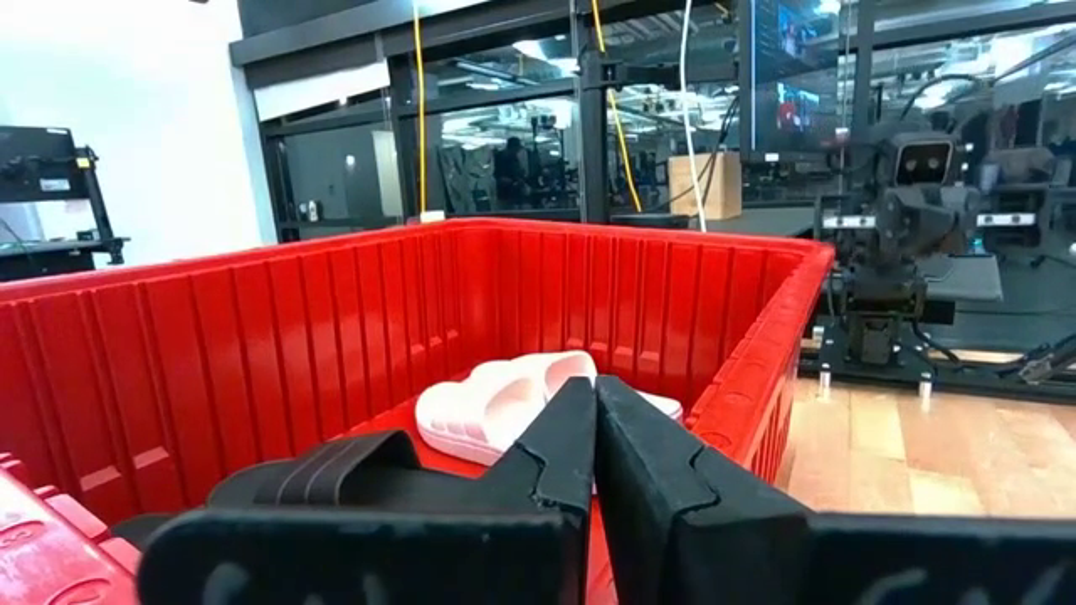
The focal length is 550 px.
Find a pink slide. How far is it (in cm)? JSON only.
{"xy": [476, 412], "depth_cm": 51.0}
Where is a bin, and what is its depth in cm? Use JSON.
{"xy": [192, 367], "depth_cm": 43.2}
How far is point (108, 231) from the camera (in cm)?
268.9
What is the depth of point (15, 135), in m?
2.513
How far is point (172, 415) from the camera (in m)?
0.423
